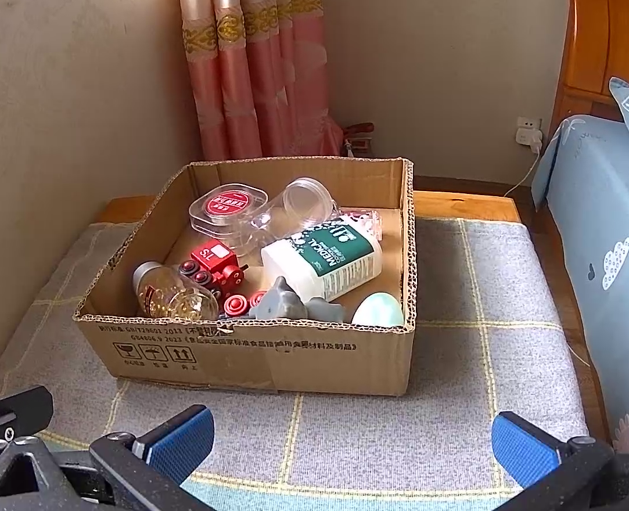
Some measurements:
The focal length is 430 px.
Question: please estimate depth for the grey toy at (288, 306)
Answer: About 28.3 cm

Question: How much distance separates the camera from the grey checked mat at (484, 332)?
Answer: About 34.8 cm

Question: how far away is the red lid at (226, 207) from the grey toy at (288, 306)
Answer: About 18.2 cm

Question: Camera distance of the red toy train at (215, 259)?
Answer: About 37.8 cm

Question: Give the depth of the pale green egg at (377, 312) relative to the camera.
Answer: About 30.5 cm

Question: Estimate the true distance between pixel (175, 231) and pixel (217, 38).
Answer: About 42.4 cm

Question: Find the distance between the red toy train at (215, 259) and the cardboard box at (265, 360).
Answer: About 12.3 cm

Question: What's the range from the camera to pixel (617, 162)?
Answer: About 82.5 cm

